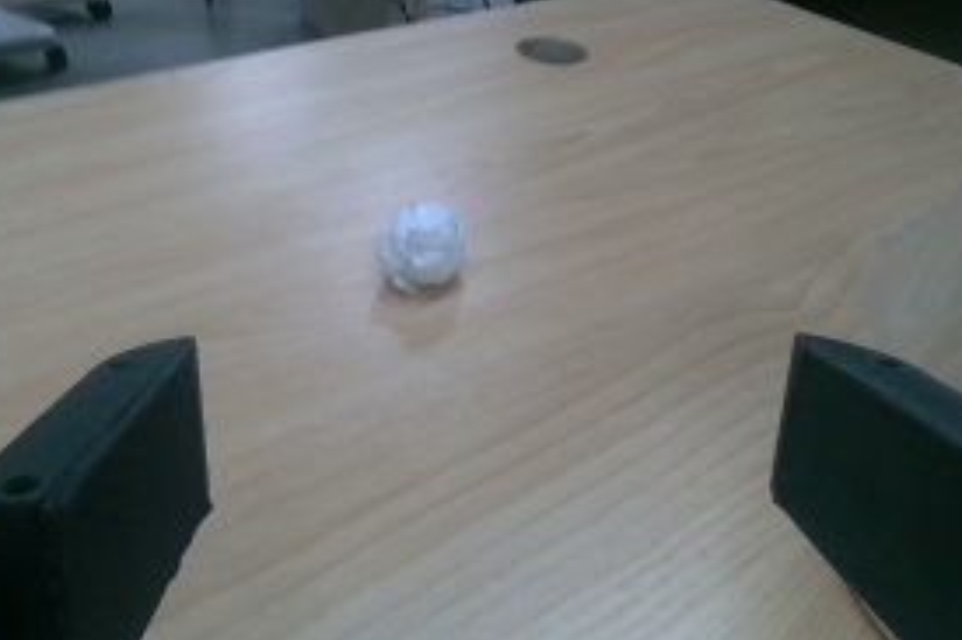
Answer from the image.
Jaw opening for the paper ball at column 421, row 243 (centimetres)?
Looks like 3.3 centimeters.

Estimate how far from the lens the paper ball at column 421, row 243 is. [centimetres]
Depth: 29.6 centimeters.

